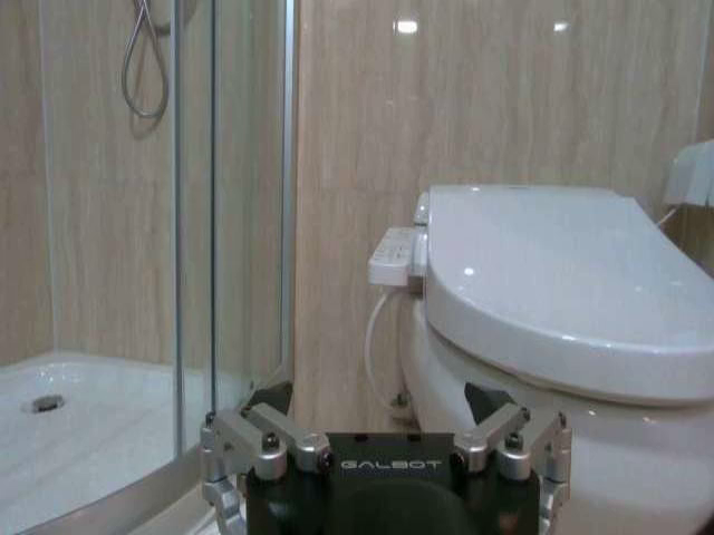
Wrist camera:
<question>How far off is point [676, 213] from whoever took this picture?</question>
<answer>That's 86.2 centimeters.</answer>
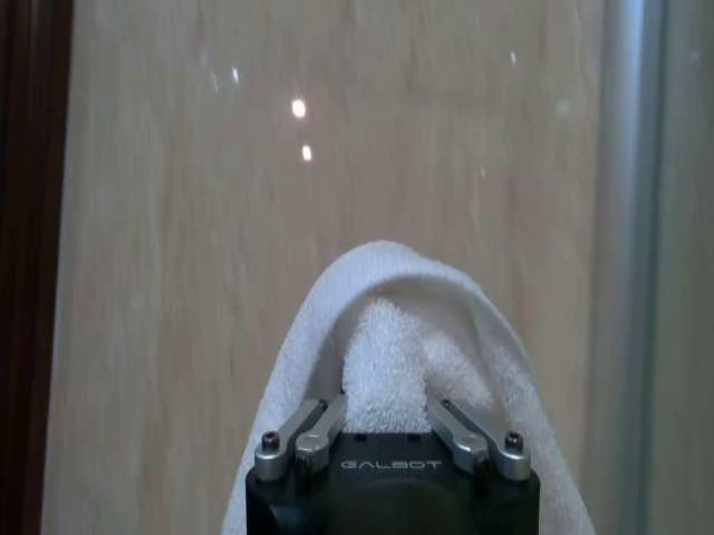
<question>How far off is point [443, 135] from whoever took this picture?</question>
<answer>That's 34.6 centimeters.</answer>
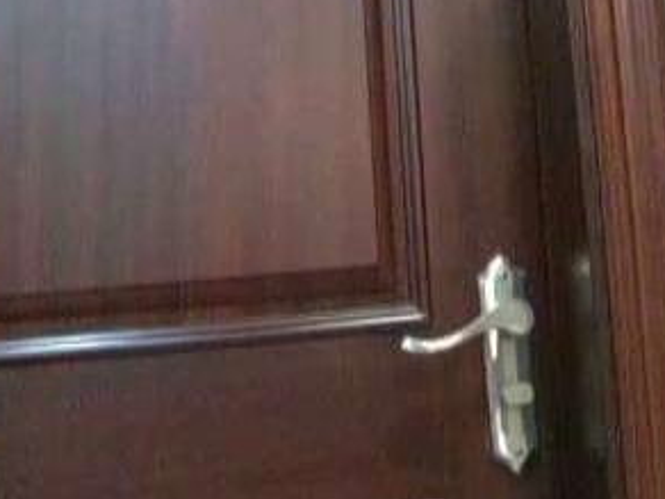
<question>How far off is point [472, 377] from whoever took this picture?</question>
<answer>That's 67.0 centimeters.</answer>
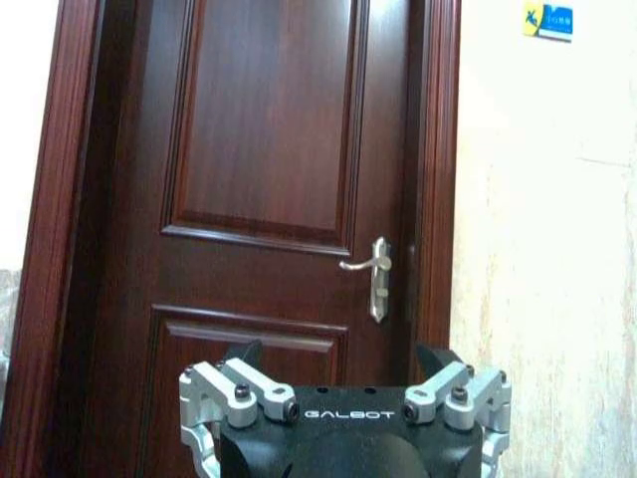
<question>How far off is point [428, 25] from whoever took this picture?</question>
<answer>That's 71.9 centimeters.</answer>
